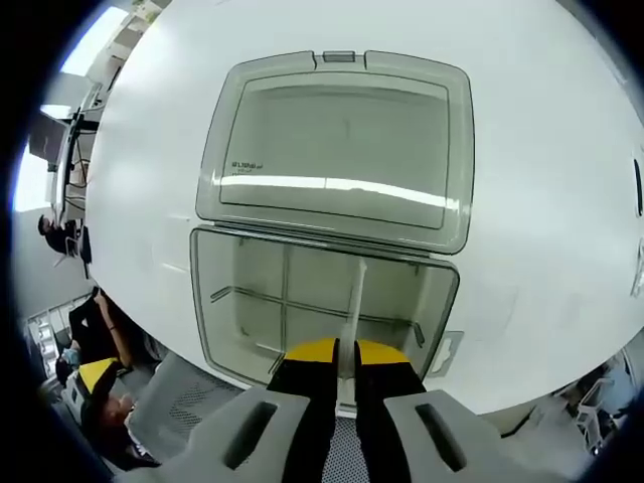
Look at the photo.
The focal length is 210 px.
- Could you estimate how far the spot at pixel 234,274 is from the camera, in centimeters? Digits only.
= 16.5
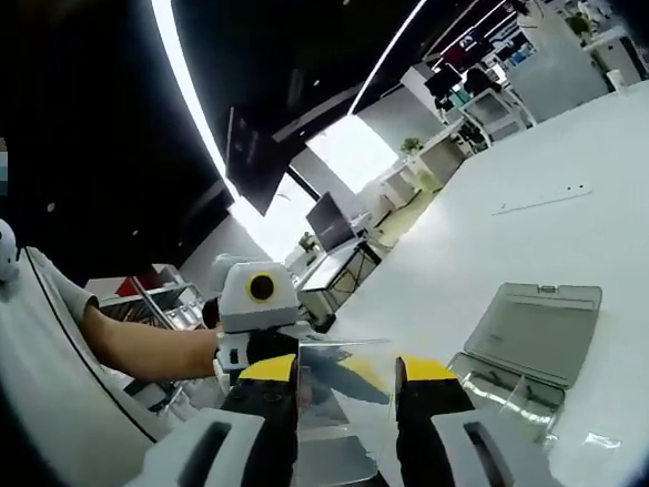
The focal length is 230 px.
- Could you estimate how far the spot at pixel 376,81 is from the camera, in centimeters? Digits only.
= 432.9
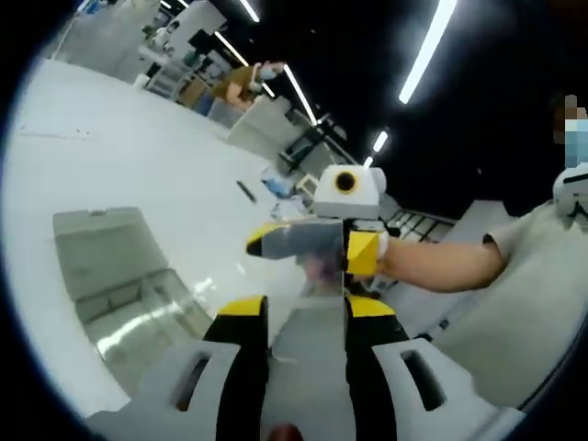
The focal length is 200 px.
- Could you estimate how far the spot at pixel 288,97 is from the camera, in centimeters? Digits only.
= 494.3
